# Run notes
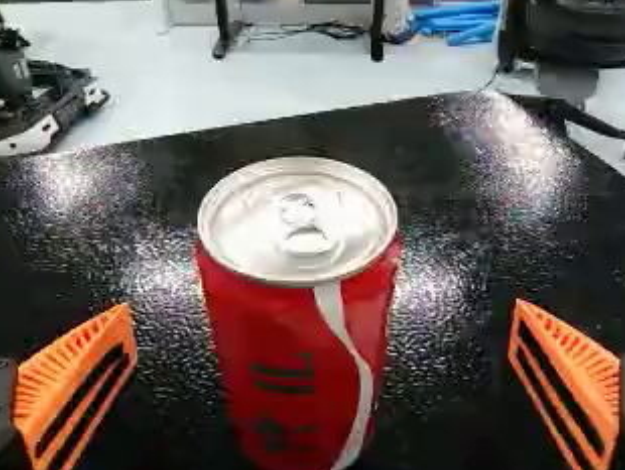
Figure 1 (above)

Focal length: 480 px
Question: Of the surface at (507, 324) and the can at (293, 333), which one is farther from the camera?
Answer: Looks like the surface at (507, 324).

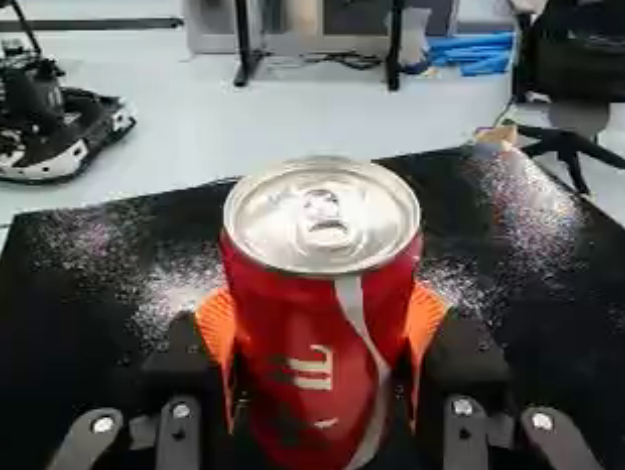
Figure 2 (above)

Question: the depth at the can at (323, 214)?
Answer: That's 13.4 centimetres.

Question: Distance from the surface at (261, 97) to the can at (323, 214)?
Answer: Best guess: 254.5 centimetres.

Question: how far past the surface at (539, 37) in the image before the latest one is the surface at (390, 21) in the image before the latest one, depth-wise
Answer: Roughly 104.9 centimetres.

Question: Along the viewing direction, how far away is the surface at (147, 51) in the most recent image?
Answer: Somewhere near 319.2 centimetres.

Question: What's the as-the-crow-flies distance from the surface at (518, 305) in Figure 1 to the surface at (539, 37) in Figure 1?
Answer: roughly 167.7 centimetres

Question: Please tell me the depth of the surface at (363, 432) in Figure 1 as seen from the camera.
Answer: Looks like 17.1 centimetres.

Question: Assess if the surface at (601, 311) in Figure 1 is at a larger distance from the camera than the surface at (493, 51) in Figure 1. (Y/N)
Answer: N

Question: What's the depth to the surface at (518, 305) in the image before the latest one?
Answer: Around 17.8 centimetres.

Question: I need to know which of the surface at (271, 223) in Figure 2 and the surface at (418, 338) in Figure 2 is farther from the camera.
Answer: The surface at (418, 338) in Figure 2.

